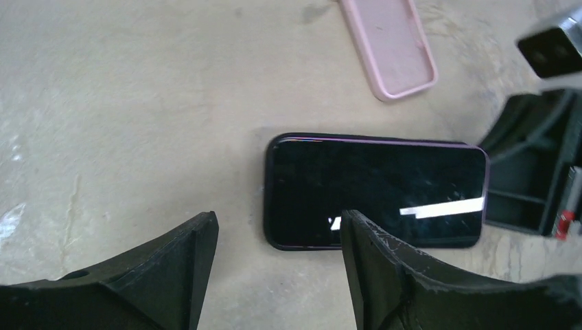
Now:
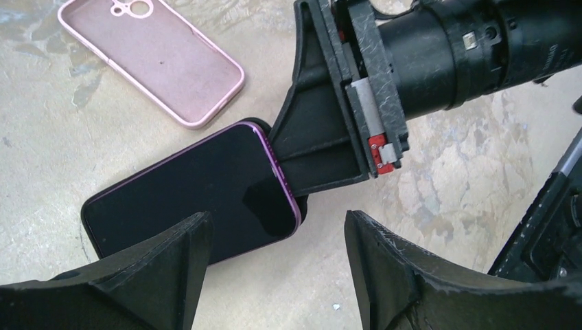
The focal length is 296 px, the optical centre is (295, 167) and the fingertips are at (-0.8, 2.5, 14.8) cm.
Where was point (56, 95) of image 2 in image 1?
[291, 1]
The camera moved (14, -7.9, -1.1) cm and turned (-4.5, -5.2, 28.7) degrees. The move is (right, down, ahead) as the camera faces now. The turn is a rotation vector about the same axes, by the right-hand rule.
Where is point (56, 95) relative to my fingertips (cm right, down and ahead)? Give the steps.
In image 1: (291, 1)
Lens distortion: small
With the camera's turn undone = (291, 1) rotated by (4.5, 5.2, -28.7) degrees = (229, -11)
Shift in x = 229 − 56 = 173 px
Pixels from centre = 229 − 295 = -66 px
Depth = (focal length × move right − pixels from centre × move ahead) ÷ shift = (296 × 14 − (-66) × (-1.1)) ÷ 173 = (4144 − 72.6) ÷ 173 = 4071.4 ÷ 173 = 23.5 cm
Right of the camera ≈ -19.2 cm
Down from the camera ≈ -5.8 cm
From the fingertips = (right, down, depth) − fingertips = (-19.2, -5.8, 23.5) − (-0.8, 2.5, 14.8) = (-18.4, -8.3, 8.7) cm
Would the fingertips close on that exact spot? no
